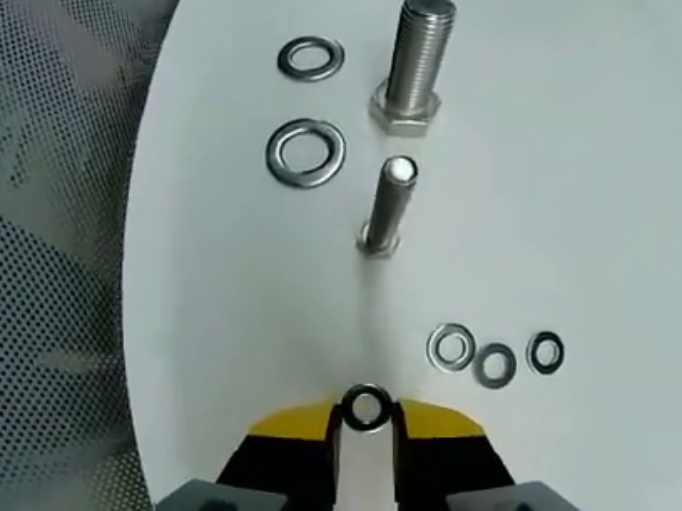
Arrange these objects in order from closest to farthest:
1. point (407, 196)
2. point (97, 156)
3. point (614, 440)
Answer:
point (407, 196), point (614, 440), point (97, 156)

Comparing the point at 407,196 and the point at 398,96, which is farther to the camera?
the point at 398,96

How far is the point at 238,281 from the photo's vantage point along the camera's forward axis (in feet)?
0.456

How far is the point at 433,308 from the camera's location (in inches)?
5.34

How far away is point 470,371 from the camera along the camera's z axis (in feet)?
0.422

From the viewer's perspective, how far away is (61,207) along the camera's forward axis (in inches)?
5.45

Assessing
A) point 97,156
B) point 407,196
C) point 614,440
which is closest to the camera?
point 407,196

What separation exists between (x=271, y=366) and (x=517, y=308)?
4.06 inches

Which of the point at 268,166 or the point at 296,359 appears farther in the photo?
the point at 268,166

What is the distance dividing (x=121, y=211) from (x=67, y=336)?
8.0 cm

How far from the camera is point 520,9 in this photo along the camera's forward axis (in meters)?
0.190

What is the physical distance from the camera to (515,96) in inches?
6.48

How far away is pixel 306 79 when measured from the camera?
165mm

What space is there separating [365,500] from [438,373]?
0.061 meters

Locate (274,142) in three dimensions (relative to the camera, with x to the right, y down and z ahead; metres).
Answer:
(-0.030, -0.051, 0.154)

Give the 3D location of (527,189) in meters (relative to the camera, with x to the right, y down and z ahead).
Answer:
(0.088, -0.031, 0.149)

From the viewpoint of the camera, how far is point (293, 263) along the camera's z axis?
141 mm

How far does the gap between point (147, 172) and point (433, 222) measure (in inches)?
5.41

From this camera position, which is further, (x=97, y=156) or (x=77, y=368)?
(x=97, y=156)

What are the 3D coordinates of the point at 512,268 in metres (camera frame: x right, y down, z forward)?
(0.074, 0.006, 0.140)

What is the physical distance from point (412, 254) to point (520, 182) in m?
0.066

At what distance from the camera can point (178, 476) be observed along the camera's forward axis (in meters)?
0.118

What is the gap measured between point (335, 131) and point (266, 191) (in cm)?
4.2
